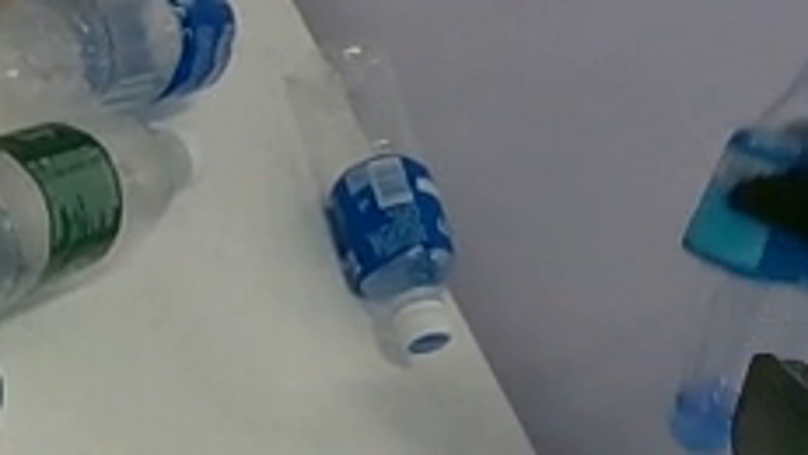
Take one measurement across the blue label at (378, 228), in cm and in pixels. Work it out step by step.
Real size ≈ 6.5 cm
Opposite edges: (337, 241), (441, 210)
Size in pixels = √((441 - 337)² + (241 - 210)²) = 109 px
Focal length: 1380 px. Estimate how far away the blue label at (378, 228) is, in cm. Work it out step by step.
Depth = focal length × real size / size in pixels = 1380 × 6.5 / 109 = 82.3 cm
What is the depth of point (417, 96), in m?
0.994
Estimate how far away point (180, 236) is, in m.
0.700
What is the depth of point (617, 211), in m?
0.942
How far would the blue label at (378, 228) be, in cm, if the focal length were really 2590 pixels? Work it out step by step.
Depth = focal length × real size / size in pixels = 2590 × 6.5 / 109 = 154.4 cm
